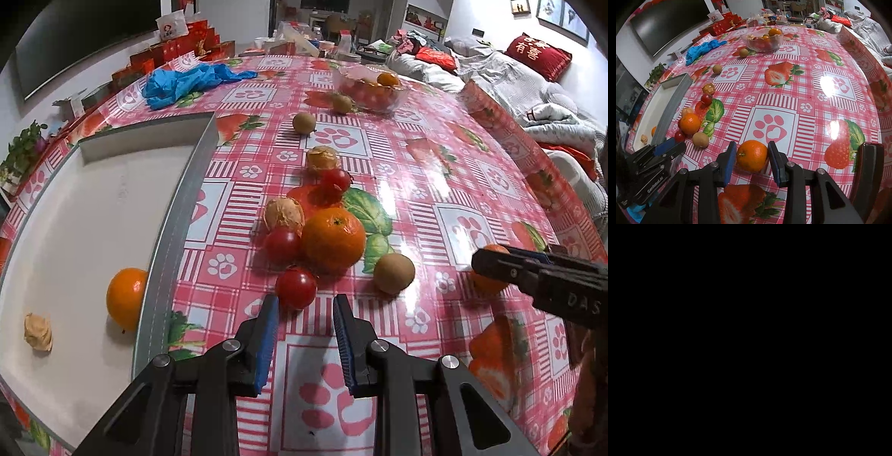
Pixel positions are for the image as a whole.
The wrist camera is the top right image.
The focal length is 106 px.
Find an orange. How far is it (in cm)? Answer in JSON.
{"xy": [752, 155], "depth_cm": 9.8}
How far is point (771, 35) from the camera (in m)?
0.24
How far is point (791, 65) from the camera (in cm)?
20.3
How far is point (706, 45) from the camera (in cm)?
36.8
